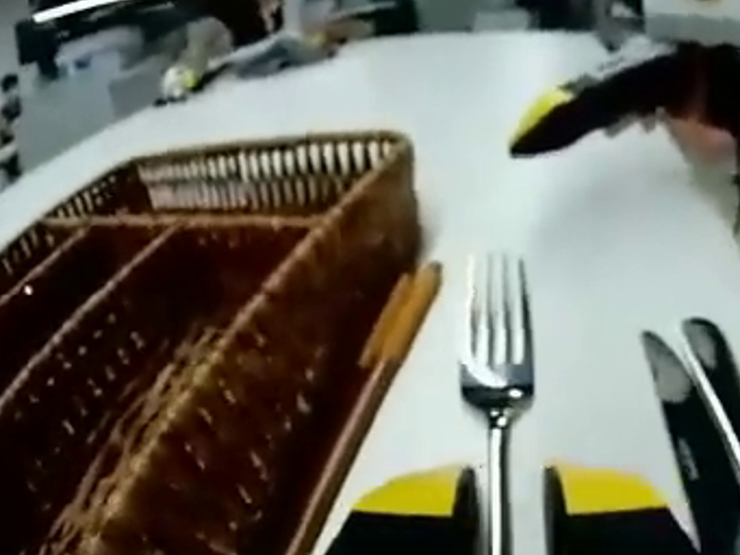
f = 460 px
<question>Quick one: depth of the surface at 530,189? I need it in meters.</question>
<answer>Approximately 0.272 meters.</answer>
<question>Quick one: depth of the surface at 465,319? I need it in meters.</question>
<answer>Approximately 0.178 meters.</answer>
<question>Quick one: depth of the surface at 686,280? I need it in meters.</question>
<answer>Approximately 0.173 meters.</answer>
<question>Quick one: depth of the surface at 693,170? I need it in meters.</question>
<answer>Approximately 0.269 meters.</answer>
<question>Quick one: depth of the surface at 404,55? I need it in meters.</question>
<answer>Approximately 0.963 meters.</answer>
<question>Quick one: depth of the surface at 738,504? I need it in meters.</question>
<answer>Approximately 0.086 meters.</answer>
